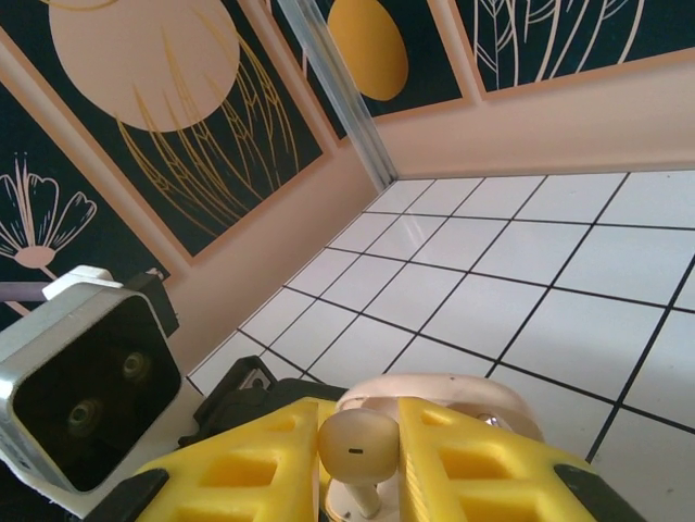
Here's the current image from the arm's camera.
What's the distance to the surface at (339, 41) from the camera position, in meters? 0.745 meters
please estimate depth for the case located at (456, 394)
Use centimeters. 10.3 centimeters
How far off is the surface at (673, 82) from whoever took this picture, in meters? 0.449 meters
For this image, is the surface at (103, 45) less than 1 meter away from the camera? Yes
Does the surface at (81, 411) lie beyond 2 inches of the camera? Yes
